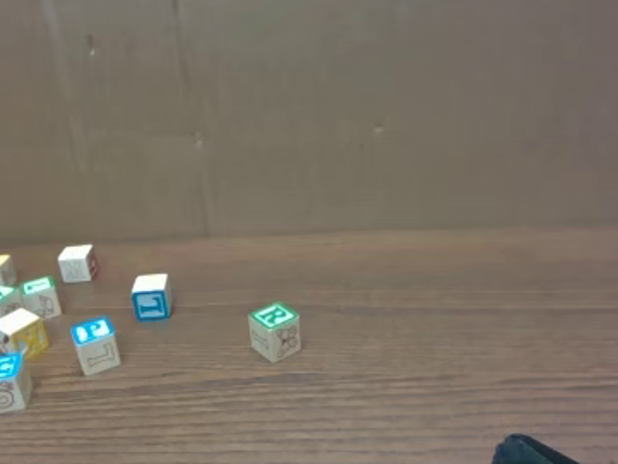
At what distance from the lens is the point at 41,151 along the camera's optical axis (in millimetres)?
619

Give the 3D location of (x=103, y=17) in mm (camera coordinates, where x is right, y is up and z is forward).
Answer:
(-211, 220, 554)

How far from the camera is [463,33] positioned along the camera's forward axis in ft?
1.807

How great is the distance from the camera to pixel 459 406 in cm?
37.0

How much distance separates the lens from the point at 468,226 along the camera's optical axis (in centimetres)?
62.7

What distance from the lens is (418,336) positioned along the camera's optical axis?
445 mm

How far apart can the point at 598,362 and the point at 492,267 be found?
0.146m

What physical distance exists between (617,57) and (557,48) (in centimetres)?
5.2

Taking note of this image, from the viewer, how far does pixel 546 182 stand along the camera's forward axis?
60.4 centimetres

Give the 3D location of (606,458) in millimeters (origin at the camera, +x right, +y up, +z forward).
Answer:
(164, -127, 330)

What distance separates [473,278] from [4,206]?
21.63 inches

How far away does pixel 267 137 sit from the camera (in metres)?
0.597

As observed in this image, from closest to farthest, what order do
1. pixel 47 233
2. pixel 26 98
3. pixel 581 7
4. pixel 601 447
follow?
pixel 601 447
pixel 581 7
pixel 26 98
pixel 47 233

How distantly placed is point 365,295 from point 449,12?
27.2 cm

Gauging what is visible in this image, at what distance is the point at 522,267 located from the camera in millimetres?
538

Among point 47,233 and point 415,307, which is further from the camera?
point 47,233

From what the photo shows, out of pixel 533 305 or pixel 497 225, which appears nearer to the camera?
pixel 533 305

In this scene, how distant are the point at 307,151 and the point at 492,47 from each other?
0.648 feet

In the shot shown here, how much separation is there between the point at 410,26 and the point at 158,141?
0.281 m

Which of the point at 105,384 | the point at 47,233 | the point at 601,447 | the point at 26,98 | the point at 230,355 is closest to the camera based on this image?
the point at 601,447

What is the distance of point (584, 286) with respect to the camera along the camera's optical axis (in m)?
0.504

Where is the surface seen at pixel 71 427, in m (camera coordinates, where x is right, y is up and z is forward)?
(-0.164, -0.135, 0.358)
